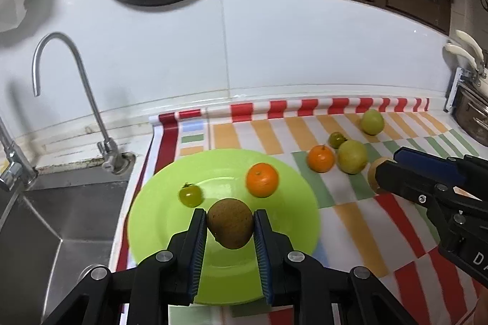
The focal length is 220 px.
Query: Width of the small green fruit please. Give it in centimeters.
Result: 3.0 centimeters
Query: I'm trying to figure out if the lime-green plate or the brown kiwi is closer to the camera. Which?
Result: the brown kiwi
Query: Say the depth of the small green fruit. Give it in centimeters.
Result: 25.4 centimeters
